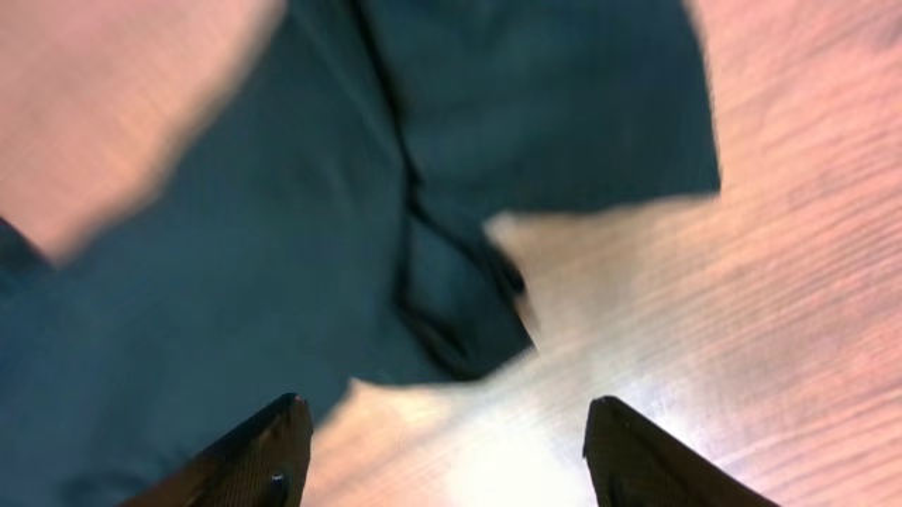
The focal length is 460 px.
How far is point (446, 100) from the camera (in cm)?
23.6
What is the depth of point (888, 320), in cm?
22.7
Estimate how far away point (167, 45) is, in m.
0.251
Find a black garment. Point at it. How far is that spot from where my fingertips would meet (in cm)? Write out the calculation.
Where the fingertips would meet: pixel (445, 419), depth: about 9.5 cm
Black garment: pixel (307, 273), depth: about 26.0 cm
Forward = object depth - fingertip depth = 26.0 - 9.5 = 16.5 cm
Right of the fingertips: about -7.9 cm
Down from the fingertips: about -2.2 cm
Distance = sqrt(forward^2 + right^2 + down^2) = sqrt(16.5^2 + (-7.9)^2 + (-2.2)^2) = 18.4 cm
